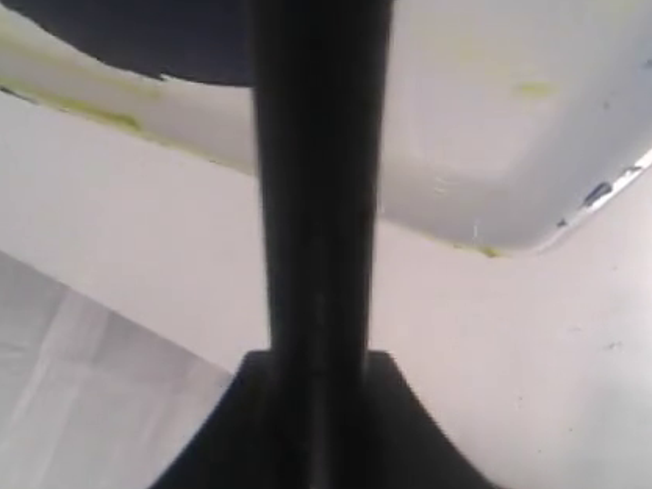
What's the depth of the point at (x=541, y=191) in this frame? around 7.3 in
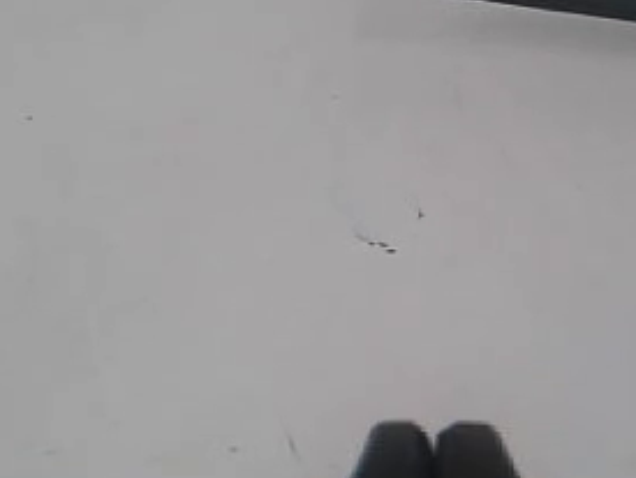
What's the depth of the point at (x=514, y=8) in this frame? around 15.5 in
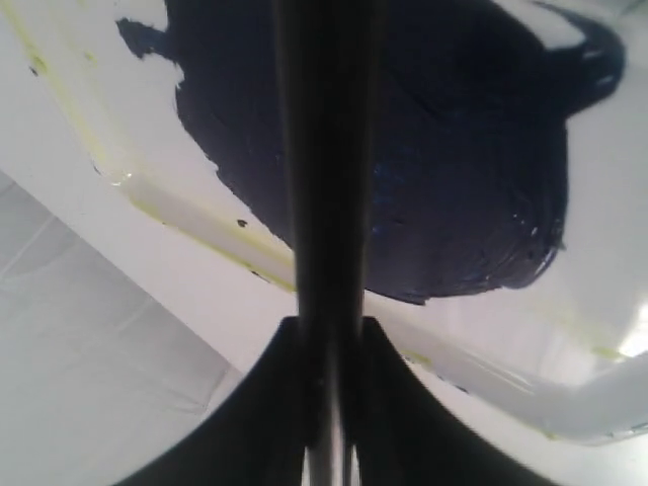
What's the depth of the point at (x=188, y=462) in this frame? around 2.5 in
